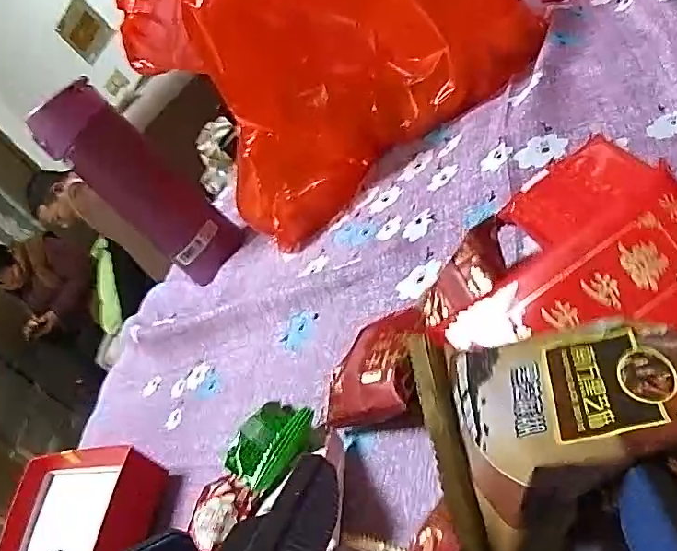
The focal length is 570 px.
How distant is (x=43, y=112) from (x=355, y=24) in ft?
0.86

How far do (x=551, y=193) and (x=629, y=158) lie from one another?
36 mm

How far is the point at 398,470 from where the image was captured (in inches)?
8.22

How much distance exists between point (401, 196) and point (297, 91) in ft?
0.33

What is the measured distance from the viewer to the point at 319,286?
332mm

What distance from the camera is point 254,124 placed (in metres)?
0.38

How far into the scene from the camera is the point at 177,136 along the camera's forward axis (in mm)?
1537

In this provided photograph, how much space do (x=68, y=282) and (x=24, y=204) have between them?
114.6 cm

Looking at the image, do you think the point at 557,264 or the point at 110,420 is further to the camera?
the point at 110,420

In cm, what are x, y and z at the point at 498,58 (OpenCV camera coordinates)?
(9.8, -14.3, 34.0)

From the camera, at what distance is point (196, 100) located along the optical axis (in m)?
1.60

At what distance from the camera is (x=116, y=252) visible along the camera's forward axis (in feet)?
7.86

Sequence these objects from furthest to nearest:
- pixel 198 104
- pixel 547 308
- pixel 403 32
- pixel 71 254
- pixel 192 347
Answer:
pixel 71 254 > pixel 198 104 > pixel 192 347 > pixel 403 32 > pixel 547 308

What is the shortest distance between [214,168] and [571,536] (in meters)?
1.50

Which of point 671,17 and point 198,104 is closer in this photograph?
point 671,17

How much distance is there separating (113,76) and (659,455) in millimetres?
2904

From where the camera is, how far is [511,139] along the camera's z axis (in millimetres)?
287

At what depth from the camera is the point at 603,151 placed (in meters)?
0.22

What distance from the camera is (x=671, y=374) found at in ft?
0.31

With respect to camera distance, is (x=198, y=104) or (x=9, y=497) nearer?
(x=198, y=104)

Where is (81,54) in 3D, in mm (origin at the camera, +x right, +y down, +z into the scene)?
(-1334, -1087, 2478)

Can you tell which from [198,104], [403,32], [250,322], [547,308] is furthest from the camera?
[198,104]

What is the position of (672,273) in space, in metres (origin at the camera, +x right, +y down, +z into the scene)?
(0.096, -0.002, 0.144)
